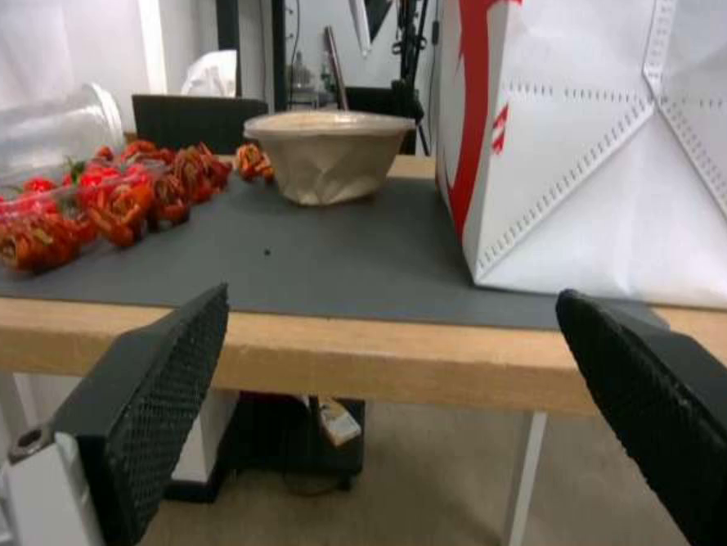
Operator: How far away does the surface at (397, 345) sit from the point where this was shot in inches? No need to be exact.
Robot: approx. 9 in
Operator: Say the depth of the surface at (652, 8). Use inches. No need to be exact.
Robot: approx. 9 in
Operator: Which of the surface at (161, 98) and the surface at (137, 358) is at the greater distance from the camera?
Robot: the surface at (161, 98)
